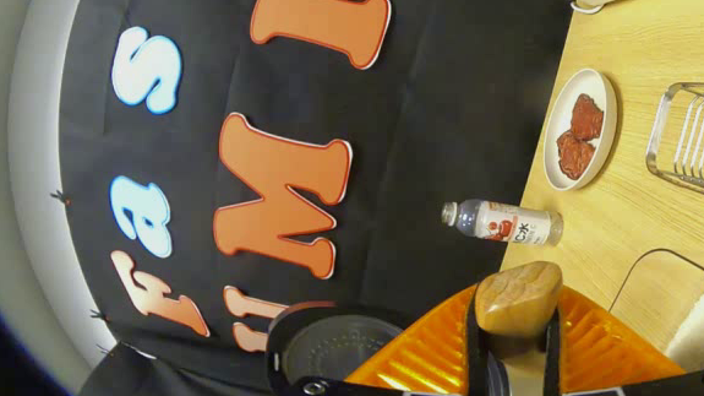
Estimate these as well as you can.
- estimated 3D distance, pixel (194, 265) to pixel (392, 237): 0.578 m.
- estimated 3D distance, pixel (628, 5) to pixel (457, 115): 0.427 m.
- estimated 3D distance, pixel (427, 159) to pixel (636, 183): 0.470 m.
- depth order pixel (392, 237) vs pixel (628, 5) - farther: Pixel (392, 237).
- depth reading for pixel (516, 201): 0.817 m.
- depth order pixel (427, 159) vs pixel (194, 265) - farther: Pixel (194, 265).
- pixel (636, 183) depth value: 0.386 m.
